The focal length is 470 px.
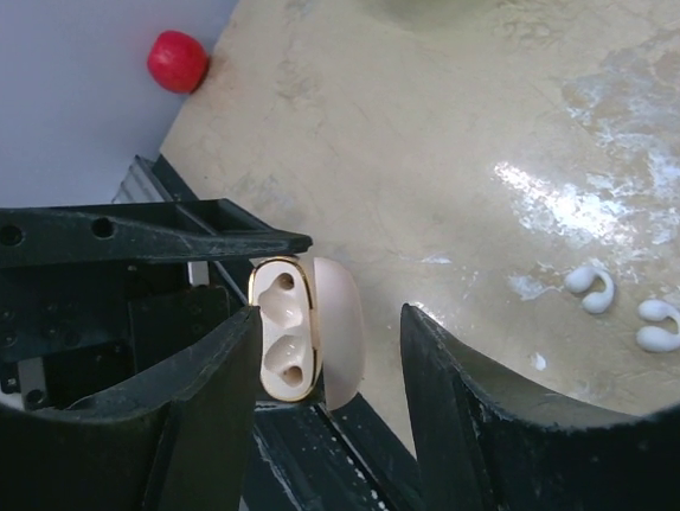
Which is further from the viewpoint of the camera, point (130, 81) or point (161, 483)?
point (130, 81)

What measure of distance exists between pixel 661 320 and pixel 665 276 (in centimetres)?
2.5

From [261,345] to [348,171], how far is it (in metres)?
0.303

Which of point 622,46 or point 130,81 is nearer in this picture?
point 622,46

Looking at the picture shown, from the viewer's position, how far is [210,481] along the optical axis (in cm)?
8.5

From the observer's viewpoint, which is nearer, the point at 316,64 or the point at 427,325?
the point at 427,325

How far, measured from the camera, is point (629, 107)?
287mm

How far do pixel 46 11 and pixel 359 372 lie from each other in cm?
62.0

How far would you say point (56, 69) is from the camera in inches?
22.94

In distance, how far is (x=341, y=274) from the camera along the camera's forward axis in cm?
16.1

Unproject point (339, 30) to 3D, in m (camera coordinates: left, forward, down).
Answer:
(0.001, 0.480, -0.232)

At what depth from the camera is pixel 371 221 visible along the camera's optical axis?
39.5cm

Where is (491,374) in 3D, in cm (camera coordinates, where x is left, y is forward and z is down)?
(-2.9, 8.8, 2.2)

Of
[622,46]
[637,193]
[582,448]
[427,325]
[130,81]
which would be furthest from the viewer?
[130,81]

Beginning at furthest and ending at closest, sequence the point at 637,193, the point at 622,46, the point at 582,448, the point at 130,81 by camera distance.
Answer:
the point at 130,81
the point at 622,46
the point at 637,193
the point at 582,448

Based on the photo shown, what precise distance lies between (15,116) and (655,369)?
0.715 meters

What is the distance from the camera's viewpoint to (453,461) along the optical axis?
0.081m

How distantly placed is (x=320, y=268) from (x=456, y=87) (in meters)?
0.272

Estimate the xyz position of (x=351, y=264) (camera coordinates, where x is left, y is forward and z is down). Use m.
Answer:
(-0.010, 0.398, 0.008)

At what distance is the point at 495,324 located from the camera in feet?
1.014

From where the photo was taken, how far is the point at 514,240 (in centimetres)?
31.4

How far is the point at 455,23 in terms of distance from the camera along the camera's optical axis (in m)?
0.386

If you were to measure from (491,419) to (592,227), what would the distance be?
26.3 centimetres
